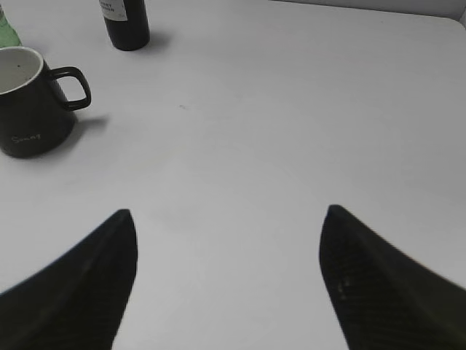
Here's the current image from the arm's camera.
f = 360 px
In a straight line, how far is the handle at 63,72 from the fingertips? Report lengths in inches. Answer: 13.2
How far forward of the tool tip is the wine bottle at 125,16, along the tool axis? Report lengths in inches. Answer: 16.7
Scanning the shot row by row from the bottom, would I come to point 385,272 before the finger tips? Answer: yes
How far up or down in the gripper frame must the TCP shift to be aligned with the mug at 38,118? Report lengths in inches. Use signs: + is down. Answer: +1.5
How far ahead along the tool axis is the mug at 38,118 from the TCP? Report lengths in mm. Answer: 257
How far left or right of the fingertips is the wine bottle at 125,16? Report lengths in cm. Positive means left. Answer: +13.3
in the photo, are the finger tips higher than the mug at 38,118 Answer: no
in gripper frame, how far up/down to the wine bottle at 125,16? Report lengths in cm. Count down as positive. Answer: -5.1
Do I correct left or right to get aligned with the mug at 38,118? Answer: left
